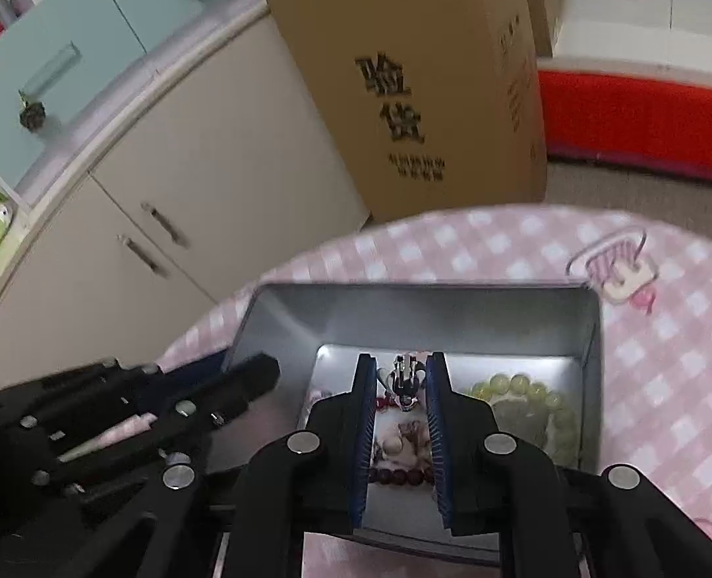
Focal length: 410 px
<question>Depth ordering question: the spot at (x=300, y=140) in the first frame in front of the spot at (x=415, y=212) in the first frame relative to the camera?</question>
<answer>Yep.</answer>
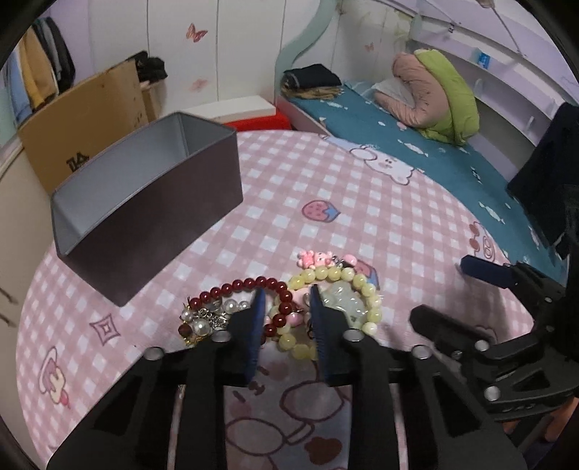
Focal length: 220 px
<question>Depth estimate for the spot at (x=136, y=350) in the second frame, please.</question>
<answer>112 millimetres.</answer>
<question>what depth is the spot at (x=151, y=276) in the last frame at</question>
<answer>143 millimetres or so.</answer>
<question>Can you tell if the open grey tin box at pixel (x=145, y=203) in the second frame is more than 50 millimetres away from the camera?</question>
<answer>Yep.</answer>
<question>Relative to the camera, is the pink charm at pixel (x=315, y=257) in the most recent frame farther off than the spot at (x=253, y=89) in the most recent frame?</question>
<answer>Nope.</answer>
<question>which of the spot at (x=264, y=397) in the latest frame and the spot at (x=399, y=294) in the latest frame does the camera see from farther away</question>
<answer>Farther: the spot at (x=399, y=294) in the latest frame</answer>
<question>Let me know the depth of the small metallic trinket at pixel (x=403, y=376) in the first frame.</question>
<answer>Close to 188 millimetres.</answer>
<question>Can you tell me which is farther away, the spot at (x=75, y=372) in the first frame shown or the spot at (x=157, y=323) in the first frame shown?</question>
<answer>The spot at (x=157, y=323) in the first frame shown is more distant.</answer>
